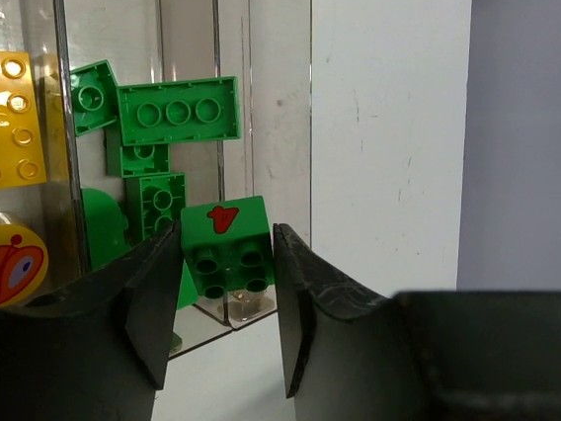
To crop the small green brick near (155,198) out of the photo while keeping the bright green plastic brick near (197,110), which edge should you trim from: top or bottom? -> Bottom
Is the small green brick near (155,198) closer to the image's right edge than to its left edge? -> No
